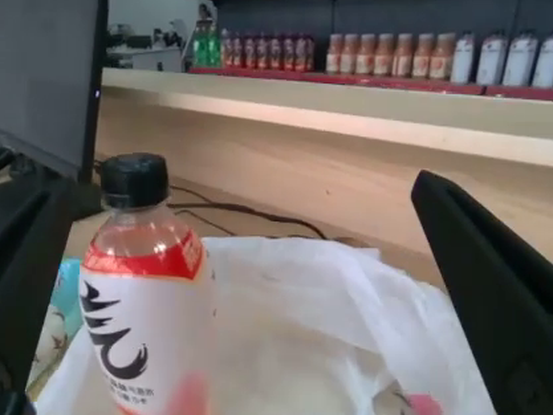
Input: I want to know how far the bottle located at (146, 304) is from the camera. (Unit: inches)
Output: 5.2 inches
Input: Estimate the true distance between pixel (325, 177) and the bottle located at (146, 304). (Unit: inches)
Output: 17.3 inches
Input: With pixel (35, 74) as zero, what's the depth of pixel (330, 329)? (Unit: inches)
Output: -6.8 inches
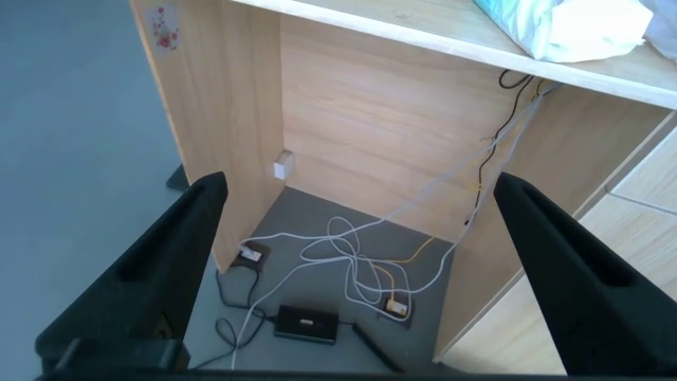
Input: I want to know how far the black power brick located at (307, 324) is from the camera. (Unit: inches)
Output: 44.5 inches
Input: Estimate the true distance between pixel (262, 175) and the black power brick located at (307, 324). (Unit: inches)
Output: 20.9 inches
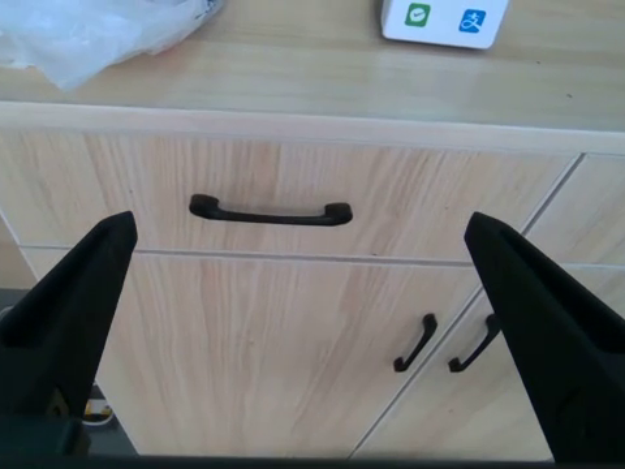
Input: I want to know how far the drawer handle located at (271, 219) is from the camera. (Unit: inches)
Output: 12.4 inches
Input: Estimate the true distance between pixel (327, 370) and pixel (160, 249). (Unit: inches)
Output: 11.6 inches
